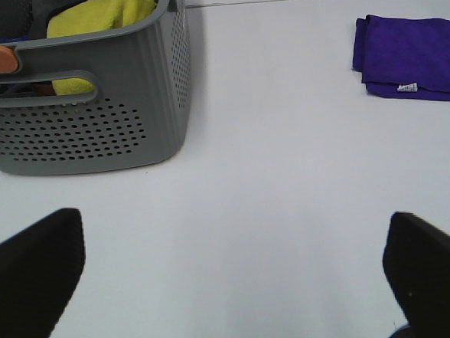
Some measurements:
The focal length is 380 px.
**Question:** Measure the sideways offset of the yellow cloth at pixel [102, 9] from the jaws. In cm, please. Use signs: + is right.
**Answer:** -16.1

